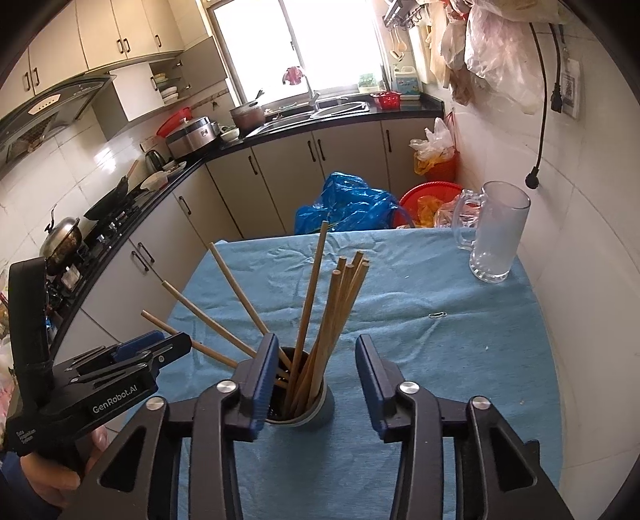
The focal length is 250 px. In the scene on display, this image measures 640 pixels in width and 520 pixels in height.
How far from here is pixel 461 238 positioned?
1.175 feet

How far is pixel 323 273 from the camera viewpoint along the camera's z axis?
1.449 feet

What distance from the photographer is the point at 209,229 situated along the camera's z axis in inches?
56.34

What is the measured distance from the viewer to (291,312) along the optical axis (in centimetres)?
40.2

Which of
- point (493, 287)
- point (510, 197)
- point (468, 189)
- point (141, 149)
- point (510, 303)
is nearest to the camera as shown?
point (510, 197)

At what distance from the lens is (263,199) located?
4.987 ft

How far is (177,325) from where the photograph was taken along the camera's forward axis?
17.30 inches

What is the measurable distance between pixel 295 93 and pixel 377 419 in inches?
78.63

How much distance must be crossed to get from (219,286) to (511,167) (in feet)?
2.648

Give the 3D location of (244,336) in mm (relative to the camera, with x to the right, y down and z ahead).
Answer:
(-118, 100, 388)

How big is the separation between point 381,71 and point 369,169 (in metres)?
0.797

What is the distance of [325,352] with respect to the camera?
0.179 metres

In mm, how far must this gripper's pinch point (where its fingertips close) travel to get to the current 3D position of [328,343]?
48

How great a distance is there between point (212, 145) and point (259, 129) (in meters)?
0.333

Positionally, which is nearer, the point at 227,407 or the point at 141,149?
the point at 227,407

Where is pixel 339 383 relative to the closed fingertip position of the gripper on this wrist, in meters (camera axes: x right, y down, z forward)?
(0.031, 0.104, 0.172)

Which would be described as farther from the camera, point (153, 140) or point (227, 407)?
point (153, 140)

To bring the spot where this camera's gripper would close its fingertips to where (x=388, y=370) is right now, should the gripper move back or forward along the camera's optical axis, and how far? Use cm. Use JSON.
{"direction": "back", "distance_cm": 3.6}

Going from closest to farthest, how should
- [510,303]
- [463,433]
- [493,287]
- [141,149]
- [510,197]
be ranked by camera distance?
[463,433]
[510,197]
[510,303]
[493,287]
[141,149]

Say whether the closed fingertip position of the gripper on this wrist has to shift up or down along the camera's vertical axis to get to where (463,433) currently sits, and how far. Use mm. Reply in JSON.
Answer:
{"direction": "down", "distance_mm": 19}

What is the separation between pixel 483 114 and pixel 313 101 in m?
1.117

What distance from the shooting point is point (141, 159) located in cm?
130.1

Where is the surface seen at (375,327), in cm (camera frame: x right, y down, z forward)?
(8.8, 7.4, 34.6)

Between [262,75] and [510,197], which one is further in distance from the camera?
[262,75]

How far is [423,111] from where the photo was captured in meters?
0.935

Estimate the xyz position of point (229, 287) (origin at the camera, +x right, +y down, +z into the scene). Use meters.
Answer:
(-0.175, 0.022, 0.481)

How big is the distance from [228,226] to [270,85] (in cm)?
114.3
